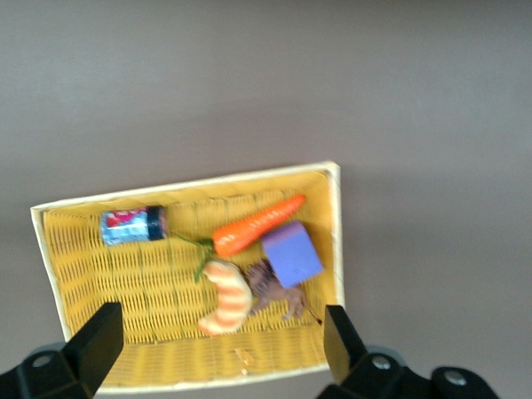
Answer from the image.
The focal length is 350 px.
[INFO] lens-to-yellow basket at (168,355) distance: 51.2 centimeters
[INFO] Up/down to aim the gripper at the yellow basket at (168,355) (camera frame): down
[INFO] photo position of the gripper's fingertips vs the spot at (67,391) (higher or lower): higher
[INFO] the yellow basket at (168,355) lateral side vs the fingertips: left
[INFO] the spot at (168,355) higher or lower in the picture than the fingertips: lower
